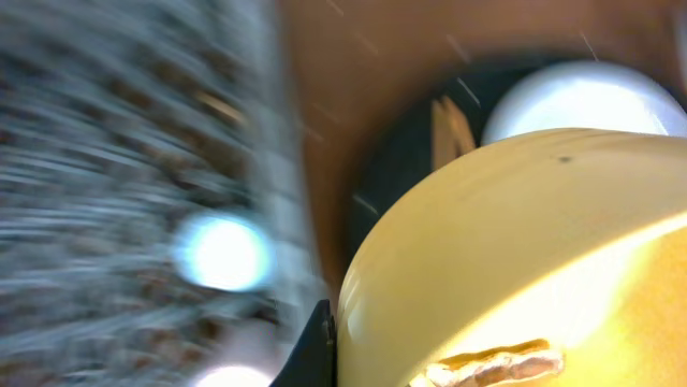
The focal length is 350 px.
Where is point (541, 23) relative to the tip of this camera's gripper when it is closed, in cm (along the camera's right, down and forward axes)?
(17.8, -18.8, 21.5)

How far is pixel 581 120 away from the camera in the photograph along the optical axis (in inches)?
11.66

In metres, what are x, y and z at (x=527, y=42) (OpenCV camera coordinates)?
(0.165, -0.137, 0.311)

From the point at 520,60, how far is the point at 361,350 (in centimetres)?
32.7

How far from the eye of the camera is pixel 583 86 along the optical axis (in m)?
0.299

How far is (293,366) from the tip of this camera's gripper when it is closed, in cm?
3.5

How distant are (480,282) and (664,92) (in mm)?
370

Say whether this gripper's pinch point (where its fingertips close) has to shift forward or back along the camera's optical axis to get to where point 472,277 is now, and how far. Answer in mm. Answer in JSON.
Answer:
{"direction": "back", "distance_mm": 38}

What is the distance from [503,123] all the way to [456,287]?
0.288 metres

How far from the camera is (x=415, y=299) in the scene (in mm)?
62

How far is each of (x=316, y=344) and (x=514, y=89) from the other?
313mm

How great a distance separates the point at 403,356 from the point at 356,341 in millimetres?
13

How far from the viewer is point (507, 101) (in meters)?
0.308

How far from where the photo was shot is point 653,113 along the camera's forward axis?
0.296 metres

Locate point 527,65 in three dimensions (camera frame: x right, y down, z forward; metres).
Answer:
(0.164, -0.116, 0.311)

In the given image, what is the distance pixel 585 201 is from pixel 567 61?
1.053ft

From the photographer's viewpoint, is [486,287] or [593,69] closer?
[486,287]

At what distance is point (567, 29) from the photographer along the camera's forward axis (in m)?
0.309

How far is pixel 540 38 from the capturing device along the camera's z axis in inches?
12.22

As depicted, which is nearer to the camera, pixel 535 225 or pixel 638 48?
pixel 535 225

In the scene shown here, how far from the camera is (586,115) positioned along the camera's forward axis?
29.6 centimetres

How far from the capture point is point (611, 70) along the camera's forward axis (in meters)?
0.303

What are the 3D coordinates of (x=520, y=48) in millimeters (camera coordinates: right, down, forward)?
(158, -131, 311)

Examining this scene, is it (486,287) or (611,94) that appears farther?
(611,94)
